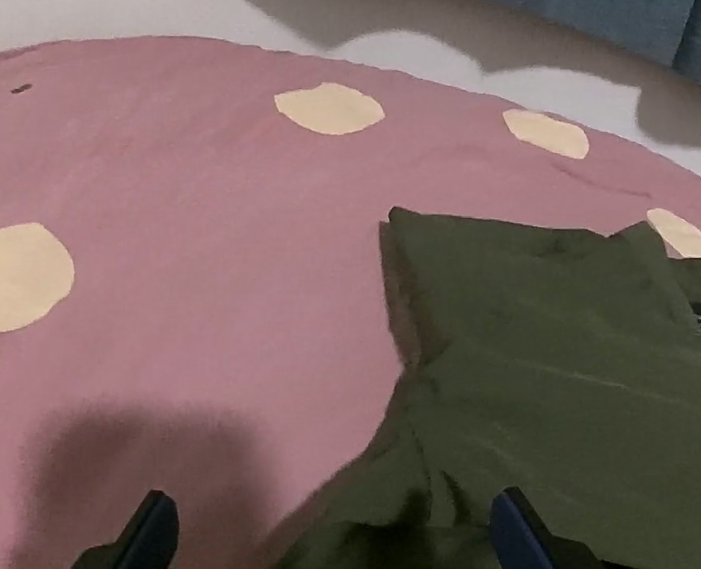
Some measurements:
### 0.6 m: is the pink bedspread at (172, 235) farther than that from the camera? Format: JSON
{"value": false}

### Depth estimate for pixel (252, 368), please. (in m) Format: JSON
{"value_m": 0.215}

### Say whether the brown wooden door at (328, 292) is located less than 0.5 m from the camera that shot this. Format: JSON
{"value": null}

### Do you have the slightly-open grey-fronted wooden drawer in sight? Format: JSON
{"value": false}

